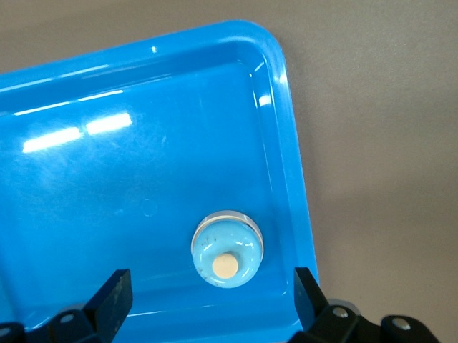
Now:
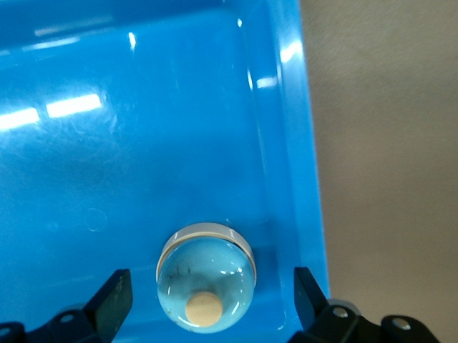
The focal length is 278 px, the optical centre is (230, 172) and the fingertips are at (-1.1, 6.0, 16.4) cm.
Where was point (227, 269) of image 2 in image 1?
[241, 241]
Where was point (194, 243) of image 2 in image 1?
[218, 223]
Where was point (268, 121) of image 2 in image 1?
[269, 136]
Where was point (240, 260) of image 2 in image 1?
[251, 235]
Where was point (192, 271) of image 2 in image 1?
[217, 240]
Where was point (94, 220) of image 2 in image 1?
[148, 208]
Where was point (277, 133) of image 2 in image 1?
[275, 144]
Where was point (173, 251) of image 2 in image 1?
[204, 228]
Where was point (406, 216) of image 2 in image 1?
[378, 206]
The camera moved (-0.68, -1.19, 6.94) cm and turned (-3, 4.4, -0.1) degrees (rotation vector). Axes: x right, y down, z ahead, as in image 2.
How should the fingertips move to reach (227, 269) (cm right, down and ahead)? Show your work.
Same point in image 1: (241, 241)
Lens distortion: small
Corrected for the turn = (241, 241) rotated by (3, -4.4, 0.1) degrees = (220, 226)
Disparity in y = 226 − 269 = -43 px
Pixels from centre = 226 − 172 = 54 px
Depth = (focal length × move down − pixels from centre × move ahead) ÷ disparity = (278 × (-1.19) − 54 × 6.94) ÷ (-43) = (-330.82 − 374.76) ÷ (-43) = -705.58 ÷ (-43) = 16.4 cm
Right of the camera = (x − centre x) × depth ÷ focal length = (227 − 230) × 16.4 ÷ 278 = -0.2 cm
Down from the camera = (y − centre y) × depth ÷ focal length = (269 − 172) × 16.4 ÷ 278 = 5.7 cm
From the fingertips = (right, down, depth) − fingertips = (-0.2, 5.7, 16.4) − (-1.1, 6.0, 16.4) = (0.9, -0.3, 0.0) cm
Is that point where the fingertips would close? yes
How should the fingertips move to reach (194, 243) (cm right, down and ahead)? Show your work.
Same point in image 1: (218, 223)
Lens distortion: small
Corrected for the turn = (218, 223) rotated by (3, -4.4, 0.1) degrees = (197, 208)
Disparity in y = 208 − 243 = -35 px
Pixels from centre = 208 − 172 = 36 px
Depth = (focal length × move down − pixels from centre × move ahead) ÷ disparity = (278 × (-1.19) − 36 × 6.94) ÷ (-35) = (-330.82 − 249.84) ÷ (-35) = -580.66 ÷ (-35) = 16.6 cm
Right of the camera = (x − centre x) × depth ÷ focal length = (194 − 230) × 16.6 ÷ 278 = -2.1 cm
Down from the camera = (y − centre y) × depth ÷ focal length = (243 − 172) × 16.6 ÷ 278 = 4.2 cm
From the fingertips = (right, down, depth) − fingertips = (-2.1, 4.2, 16.6) − (-1.1, 6.0, 16.4) = (-1.0, -1.8, 0.2) cm
Is that point where the fingertips would close? maybe
